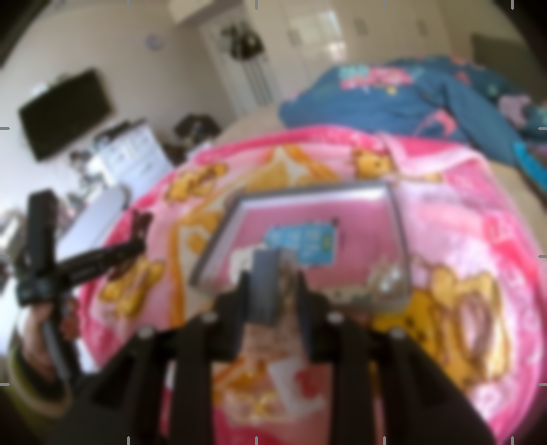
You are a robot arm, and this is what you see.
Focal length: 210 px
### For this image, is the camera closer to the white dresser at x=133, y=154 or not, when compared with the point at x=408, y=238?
No

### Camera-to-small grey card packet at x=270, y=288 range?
About 111 millimeters

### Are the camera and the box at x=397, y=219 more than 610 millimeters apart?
No

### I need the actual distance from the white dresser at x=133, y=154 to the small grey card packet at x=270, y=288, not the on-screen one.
About 1630 millimeters

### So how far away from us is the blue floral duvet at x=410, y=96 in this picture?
About 383 millimeters

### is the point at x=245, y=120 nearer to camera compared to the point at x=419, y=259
No

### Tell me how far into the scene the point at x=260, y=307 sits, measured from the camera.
About 107 millimeters

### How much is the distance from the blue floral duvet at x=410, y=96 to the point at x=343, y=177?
About 317 millimeters

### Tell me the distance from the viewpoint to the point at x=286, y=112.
About 782 millimeters

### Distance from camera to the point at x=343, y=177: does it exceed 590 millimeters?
No

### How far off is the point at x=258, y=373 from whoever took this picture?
About 199 millimeters

